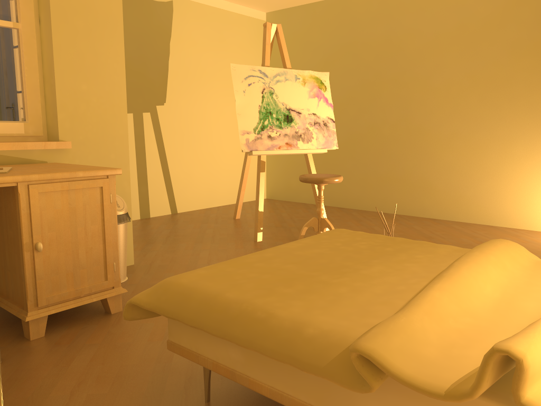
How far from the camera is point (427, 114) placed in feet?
15.7

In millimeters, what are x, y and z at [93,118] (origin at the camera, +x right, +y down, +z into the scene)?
(-1083, -517, 2872)

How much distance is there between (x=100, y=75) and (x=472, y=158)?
3468 millimetres

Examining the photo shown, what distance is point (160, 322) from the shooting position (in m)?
2.23

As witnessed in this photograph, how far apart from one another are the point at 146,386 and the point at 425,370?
3.58 feet

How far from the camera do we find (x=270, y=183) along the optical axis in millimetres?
6279

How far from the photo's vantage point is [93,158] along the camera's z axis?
289 centimetres

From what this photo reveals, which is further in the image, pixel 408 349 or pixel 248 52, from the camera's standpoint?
pixel 248 52

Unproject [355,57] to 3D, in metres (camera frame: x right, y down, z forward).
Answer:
(0.96, -1.63, 5.25)

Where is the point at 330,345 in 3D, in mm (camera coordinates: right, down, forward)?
(140, 329, 1083)

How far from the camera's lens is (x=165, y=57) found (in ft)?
16.1

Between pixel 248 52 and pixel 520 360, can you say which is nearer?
pixel 520 360

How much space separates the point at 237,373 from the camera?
4.45 ft

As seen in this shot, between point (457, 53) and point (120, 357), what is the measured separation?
4.15 metres

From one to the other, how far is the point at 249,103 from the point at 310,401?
2967mm

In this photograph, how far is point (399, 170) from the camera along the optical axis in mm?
5065

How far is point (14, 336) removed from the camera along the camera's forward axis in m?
2.07

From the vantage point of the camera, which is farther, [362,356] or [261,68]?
[261,68]

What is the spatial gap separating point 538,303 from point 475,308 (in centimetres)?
21

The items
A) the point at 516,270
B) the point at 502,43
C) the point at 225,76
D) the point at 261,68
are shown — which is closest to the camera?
the point at 516,270

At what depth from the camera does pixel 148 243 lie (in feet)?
12.5

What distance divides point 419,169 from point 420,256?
131 inches

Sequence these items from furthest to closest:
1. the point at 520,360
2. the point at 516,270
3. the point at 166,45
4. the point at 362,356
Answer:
the point at 166,45, the point at 516,270, the point at 362,356, the point at 520,360
